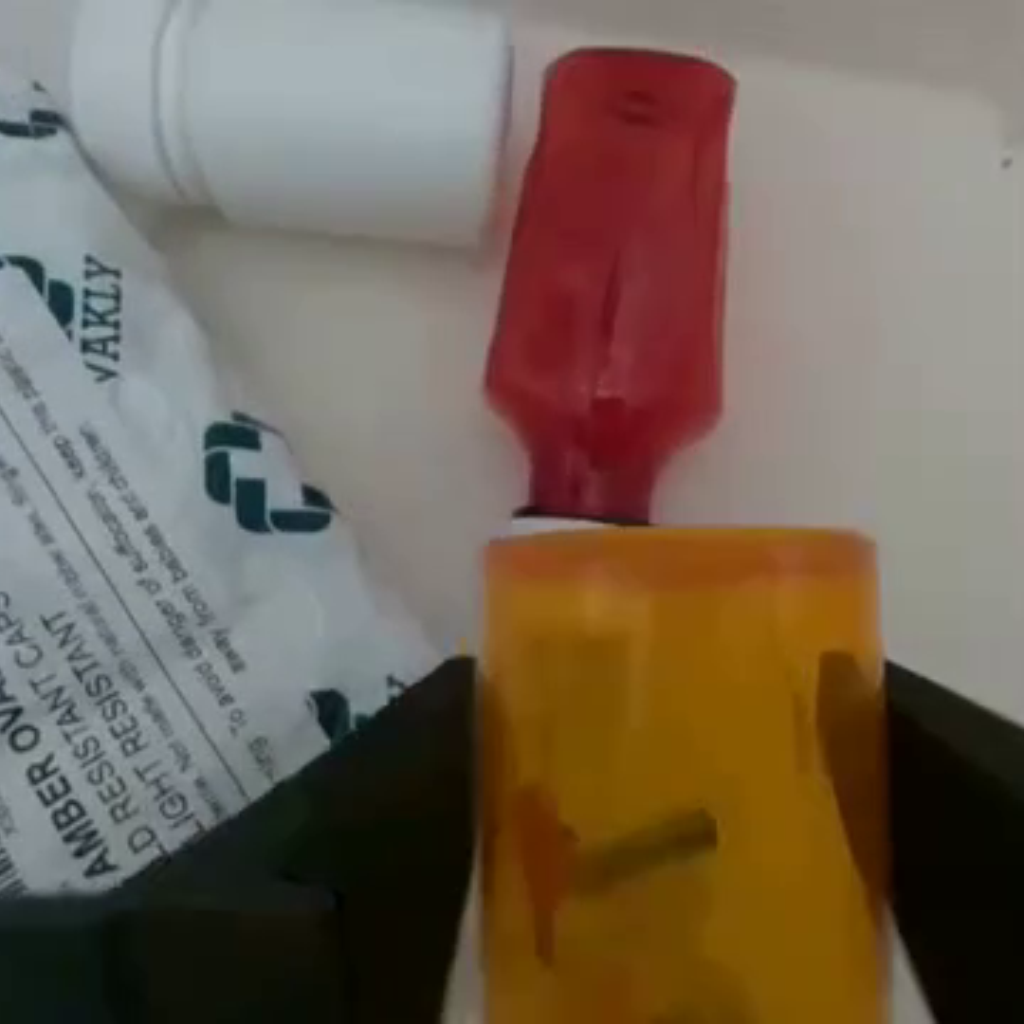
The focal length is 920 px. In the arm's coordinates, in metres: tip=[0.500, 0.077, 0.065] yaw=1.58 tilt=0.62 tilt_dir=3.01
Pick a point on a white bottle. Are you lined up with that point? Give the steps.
White bottle: at (288, 112)
Where the gripper would land if it went straight down: (650, 682)
Gap right in the picture: about -0.053 m
Gap up in the picture: about 0.094 m
Picture right, in the arm's axes = (cos(yaw), sin(yaw)) = (cos(1.58), sin(1.58)) = (-0.009, 1.000)
Picture up, in the arm's axes = (-sin(yaw), cos(yaw)) = (-1.000, -0.009)
Move = gap right * picture right + gap up * picture up = -0.053 * (-0.009, 1.000) + 0.094 * (-1.000, -0.009) = (-0.094, -0.054) m
Target = tip + move = (0.500, 0.077) + (-0.094, -0.054) = (0.406, 0.023) m
Length of the move = sqrt((-0.094)^2 + (-0.054)^2) = 0.108 m
Lined up (within 0.02 m)? 0.108 >= 0.02, so no
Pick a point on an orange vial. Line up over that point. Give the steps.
Orange vial: at (678, 769)
Where the gripper would land if it went straight down: (650, 682)
Gap right in the picture: about -0.003 m
Gap up in the picture: about -0.010 m
Picture right, in the arm's axes = (cos(yaw), sin(yaw)) = (cos(1.58), sin(1.58)) = (-0.009, 1.000)
Picture up, in the arm's axes = (-sin(yaw), cos(yaw)) = (-1.000, -0.009)
Move = gap right * picture right + gap up * picture up = -0.003 * (-0.009, 1.000) + (-0.010) * (-1.000, -0.009) = (0.010, -0.003) m
Target = tip + move = (0.500, 0.077) + (0.010, -0.003) = (0.510, 0.074) m
Length of the move = sqrt(0.010^2 + (-0.003)^2) = 0.010 m
Lined up before the move (within 0.02 m)? 0.010 < 0.02, so yes
